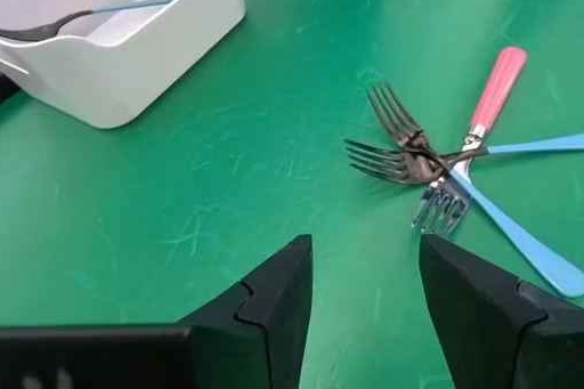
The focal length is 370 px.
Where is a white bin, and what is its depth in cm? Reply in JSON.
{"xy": [97, 71], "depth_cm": 24.2}
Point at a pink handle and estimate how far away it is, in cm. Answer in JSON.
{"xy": [510, 59], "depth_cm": 27.9}
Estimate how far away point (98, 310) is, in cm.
20.6
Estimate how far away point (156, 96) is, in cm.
29.2
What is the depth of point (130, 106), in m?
0.275
